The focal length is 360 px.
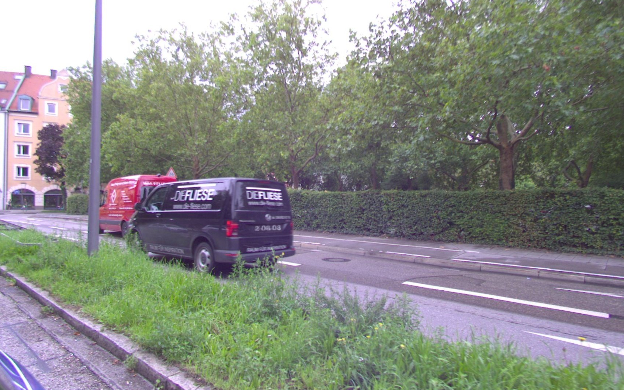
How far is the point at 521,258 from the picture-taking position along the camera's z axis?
9611 mm

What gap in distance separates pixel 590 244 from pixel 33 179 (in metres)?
74.1

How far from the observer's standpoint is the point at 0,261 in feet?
25.5

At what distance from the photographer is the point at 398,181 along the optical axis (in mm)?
46179

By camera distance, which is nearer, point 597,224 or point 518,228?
point 597,224

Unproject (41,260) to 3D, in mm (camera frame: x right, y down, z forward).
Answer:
(-5249, 1242, 7052)

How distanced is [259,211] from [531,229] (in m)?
9.20

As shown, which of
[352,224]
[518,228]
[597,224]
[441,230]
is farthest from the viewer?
[352,224]

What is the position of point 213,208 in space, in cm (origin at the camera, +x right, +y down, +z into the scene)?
(-190, 25, 700)

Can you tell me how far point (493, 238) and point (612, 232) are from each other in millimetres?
3027

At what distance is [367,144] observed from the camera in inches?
579

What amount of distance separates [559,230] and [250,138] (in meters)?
17.3

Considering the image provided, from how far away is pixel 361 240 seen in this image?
13.7 meters

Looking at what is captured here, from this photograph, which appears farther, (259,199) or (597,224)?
(597,224)

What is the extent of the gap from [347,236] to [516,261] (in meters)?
6.87

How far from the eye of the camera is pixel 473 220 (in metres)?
12.3

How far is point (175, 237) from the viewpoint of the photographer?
7807mm

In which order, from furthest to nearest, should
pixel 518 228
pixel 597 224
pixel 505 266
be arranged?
pixel 518 228
pixel 597 224
pixel 505 266

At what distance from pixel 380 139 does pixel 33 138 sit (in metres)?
68.0

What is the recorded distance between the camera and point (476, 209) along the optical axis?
12.2 metres

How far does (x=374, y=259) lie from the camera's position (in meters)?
10.6

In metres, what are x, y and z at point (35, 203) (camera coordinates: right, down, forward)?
(-46.02, 1.41, 60.67)

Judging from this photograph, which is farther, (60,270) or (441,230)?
(441,230)
